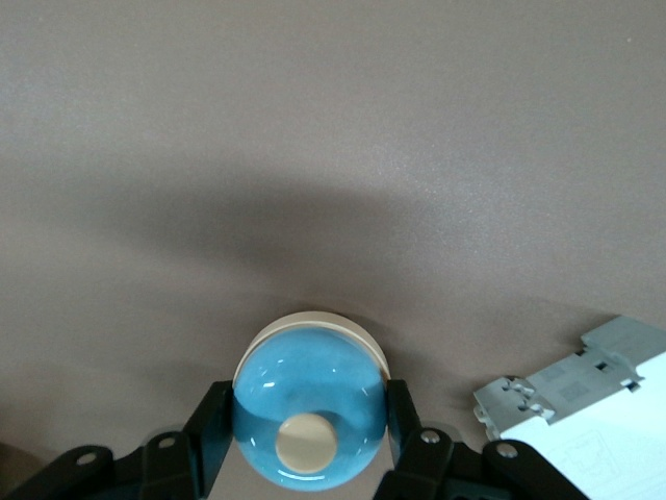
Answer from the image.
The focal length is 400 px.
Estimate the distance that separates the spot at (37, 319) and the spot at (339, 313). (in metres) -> About 0.137 metres.
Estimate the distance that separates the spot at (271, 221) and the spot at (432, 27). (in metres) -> About 0.101 metres.
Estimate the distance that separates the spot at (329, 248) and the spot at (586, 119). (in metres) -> About 0.115 metres.
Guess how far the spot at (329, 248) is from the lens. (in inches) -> Roughly 6.7 inches.
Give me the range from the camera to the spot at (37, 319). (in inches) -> I'd say 7.1 inches.
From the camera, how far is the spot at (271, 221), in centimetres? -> Roughly 17.1 centimetres.
